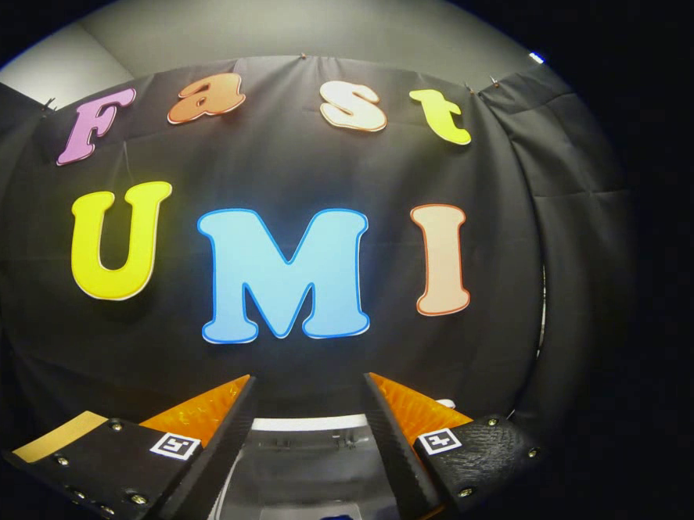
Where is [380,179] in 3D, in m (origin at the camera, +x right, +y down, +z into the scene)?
(0.081, -0.206, 0.537)

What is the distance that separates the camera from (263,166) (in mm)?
471

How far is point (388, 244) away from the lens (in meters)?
0.529

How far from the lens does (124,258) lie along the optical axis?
0.369m

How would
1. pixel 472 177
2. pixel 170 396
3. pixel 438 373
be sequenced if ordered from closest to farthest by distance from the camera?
pixel 170 396
pixel 438 373
pixel 472 177

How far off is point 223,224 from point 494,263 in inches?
26.67

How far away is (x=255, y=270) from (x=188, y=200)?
0.736ft

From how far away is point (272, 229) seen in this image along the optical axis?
1.527 feet

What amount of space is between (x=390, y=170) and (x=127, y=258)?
2.054 ft

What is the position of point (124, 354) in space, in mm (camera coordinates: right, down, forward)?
(-479, 235, 343)

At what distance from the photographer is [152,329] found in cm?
37.5

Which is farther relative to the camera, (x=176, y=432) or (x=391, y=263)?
(x=391, y=263)

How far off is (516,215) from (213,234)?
82.8 cm

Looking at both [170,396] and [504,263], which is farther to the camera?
[504,263]

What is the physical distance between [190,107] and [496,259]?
94.2cm

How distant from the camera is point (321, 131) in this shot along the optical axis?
513 mm

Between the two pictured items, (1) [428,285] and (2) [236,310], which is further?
(1) [428,285]

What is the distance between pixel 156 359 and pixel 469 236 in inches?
31.77

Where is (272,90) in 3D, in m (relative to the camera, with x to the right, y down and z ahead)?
(-0.170, -0.516, 0.492)

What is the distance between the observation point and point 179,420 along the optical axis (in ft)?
0.225

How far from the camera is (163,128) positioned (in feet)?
1.350

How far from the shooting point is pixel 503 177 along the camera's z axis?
64.0 centimetres

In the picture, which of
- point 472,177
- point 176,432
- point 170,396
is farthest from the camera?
point 472,177
